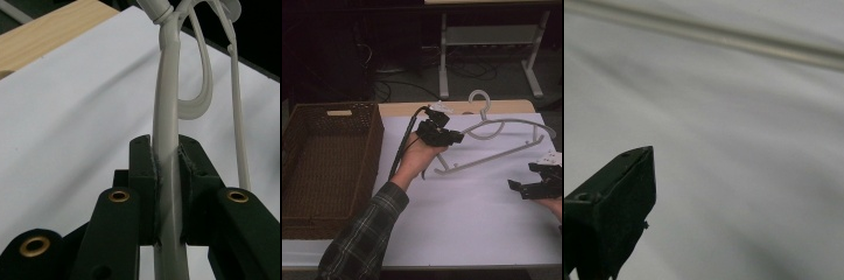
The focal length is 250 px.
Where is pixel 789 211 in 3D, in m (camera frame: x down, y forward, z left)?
(0.044, 0.151, -0.053)

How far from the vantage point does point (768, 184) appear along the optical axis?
0.163m

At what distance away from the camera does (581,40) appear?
0.295 metres

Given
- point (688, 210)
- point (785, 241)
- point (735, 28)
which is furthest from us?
point (735, 28)

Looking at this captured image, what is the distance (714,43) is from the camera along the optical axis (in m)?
0.261

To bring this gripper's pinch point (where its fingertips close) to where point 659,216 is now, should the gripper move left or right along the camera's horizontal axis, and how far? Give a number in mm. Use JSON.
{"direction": "left", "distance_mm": 50}

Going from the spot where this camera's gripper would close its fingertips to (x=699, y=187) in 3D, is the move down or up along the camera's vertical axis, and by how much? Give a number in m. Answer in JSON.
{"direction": "down", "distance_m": 0.023}

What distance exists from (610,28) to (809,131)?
0.824 ft

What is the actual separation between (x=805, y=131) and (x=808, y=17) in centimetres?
15.9

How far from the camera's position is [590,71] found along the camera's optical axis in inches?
10.24

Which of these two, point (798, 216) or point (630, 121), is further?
point (630, 121)

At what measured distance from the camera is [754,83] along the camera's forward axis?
21.9cm

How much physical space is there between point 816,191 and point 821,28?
0.187m

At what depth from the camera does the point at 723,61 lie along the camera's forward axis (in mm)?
242

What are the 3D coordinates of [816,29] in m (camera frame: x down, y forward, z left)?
(-0.116, 0.253, -0.118)

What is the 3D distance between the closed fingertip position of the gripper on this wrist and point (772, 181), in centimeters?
6.1

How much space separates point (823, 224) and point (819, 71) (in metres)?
0.138

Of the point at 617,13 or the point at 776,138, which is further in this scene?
the point at 617,13

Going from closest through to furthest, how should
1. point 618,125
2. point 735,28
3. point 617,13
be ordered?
1. point 618,125
2. point 735,28
3. point 617,13

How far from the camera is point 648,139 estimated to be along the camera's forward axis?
200 millimetres

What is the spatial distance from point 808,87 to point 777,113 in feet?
0.134

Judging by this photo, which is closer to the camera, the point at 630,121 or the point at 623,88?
the point at 630,121

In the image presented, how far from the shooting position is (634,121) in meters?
0.213

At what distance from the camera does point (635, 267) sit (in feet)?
0.486

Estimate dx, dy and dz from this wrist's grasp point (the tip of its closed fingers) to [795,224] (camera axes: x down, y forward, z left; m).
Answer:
(0.042, 0.035, -0.032)

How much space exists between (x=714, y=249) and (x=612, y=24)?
279 millimetres

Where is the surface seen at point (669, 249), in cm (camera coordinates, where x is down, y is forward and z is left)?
(6.4, 15.1, 2.0)
